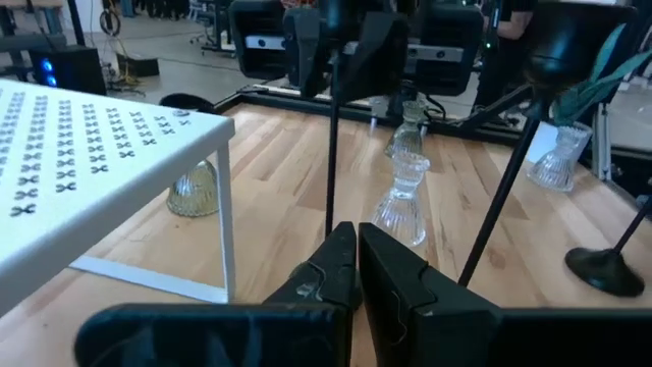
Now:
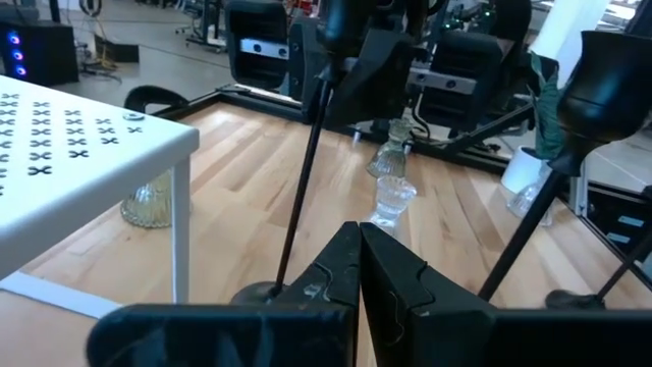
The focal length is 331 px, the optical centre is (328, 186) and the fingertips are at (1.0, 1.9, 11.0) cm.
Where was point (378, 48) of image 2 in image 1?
[376, 29]
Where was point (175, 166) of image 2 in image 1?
[218, 150]
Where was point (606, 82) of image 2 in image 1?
[558, 39]
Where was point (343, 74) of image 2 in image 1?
[348, 57]
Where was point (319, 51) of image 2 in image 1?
[314, 38]
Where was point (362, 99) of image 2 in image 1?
[366, 78]
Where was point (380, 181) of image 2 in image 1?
[395, 158]
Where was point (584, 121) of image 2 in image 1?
[546, 74]
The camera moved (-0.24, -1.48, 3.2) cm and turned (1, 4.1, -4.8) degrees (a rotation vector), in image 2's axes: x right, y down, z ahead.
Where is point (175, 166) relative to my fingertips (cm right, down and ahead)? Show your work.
In image 1: (218, 150)
Lens distortion: small
Corrected for the turn = (218, 150) rotated by (-1, -4.1, 4.8) degrees = (195, 145)
Shift in y = 145 - 166 = -21 px
Pixels from centre = 145 - 186 = -41 px
Depth = (focal length * move down - pixels from centre * move ahead) / shift = (331 * (-1.48) - (-41) * 3.2) / (-21) = (-489.88 - (-131.2)) / (-21) = -358.68 / (-21) = 17.1 cm
Right of the camera = (x - centre x) * depth / focal length = (175 - 328) * 17.1 / 331 = -7.9 cm
Down from the camera = (y - centre y) * depth / focal length = (166 - 186) * 17.1 / 331 = -1.0 cm
Offset = (right, down, depth) - fingertips = (-7.9, -1.0, 17.1) - (1.0, 1.9, 11.0) = (-8.9, -2.9, 6.1) cm
Between the fingers? no
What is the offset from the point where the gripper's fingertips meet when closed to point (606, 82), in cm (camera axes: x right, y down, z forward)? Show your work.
In image 1: (558, 39)
Lens distortion: small
Corrected for the turn = (558, 39) rotated by (-1, -4.1, 4.8) degrees = (534, 70)
Shift in x = 534 - 606 = -72 px
Pixels from centre = 534 - 328 = 206 px
Depth = (focal length * move right - pixels from centre * move ahead) / shift = (331 * (-0.24) - 206 * 3.2) / (-72) = (-79.44 - 659.2) / (-72) = -738.64 / (-72) = 10.3 cm
Right of the camera: about 8.8 cm
Down from the camera: about -3.3 cm
Offset = (right, down, depth) - fingertips = (8.8, -3.3, 10.3) - (1.0, 1.9, 11.0) = (7.8, -5.2, -0.7) cm
Between the fingers? no
